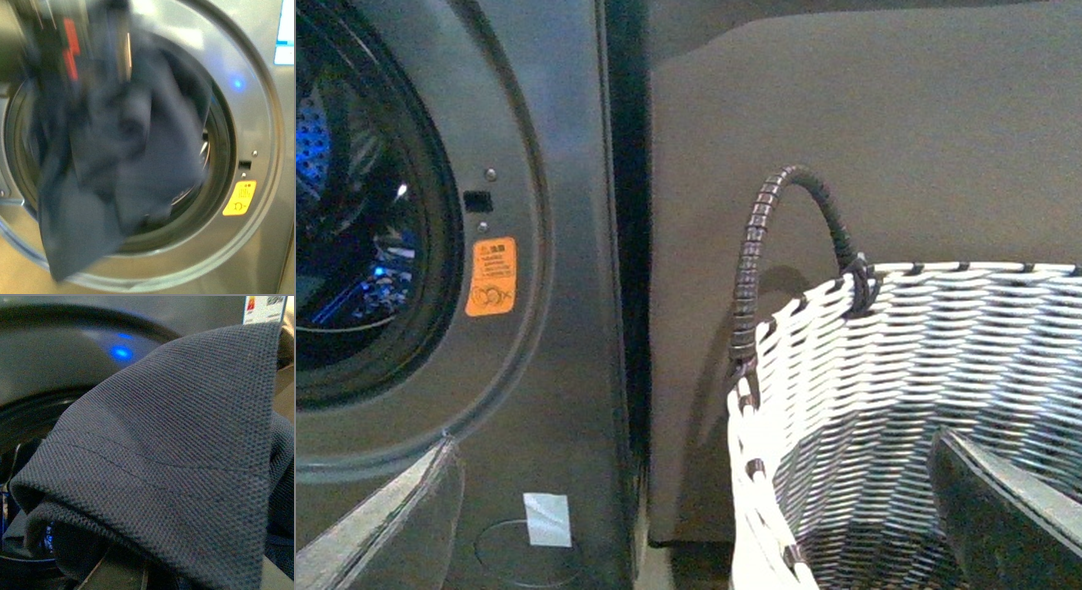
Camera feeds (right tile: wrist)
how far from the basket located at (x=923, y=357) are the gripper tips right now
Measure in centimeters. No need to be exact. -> 37 centimeters
